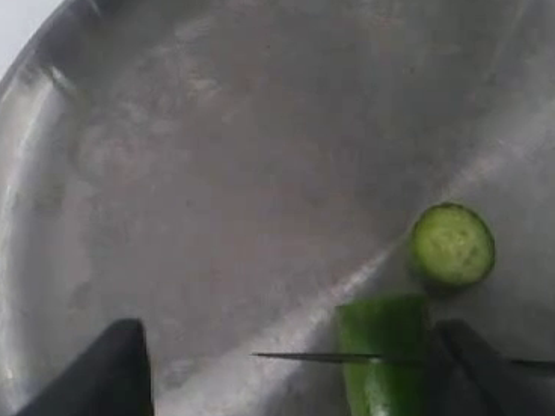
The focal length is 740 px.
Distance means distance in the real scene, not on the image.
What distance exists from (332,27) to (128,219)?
9.7 cm

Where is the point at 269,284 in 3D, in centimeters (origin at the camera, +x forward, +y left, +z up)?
(22.5, 0.3, -2.3)

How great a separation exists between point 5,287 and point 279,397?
0.087m

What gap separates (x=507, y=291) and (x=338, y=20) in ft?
0.355

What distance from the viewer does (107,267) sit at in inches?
8.99

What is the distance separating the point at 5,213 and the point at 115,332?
0.443 ft

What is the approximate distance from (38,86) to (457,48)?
14.1 centimetres

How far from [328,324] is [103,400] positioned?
13.4 cm

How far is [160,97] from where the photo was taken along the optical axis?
9.74 inches

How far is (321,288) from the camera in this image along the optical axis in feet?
0.738

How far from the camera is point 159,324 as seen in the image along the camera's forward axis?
0.222m

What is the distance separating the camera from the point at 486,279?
225 millimetres

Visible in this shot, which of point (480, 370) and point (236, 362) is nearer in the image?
point (480, 370)

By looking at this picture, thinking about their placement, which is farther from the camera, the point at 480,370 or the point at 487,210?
the point at 487,210

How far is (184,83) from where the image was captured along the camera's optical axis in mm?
250

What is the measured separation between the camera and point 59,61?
244 millimetres

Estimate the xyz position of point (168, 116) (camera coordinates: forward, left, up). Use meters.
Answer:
(0.245, 0.036, 0.030)

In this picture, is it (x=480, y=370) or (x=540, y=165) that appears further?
(x=540, y=165)

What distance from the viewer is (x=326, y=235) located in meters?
0.230

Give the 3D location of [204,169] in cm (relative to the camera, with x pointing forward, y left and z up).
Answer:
(23.9, 2.4, 1.2)

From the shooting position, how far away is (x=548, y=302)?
222mm
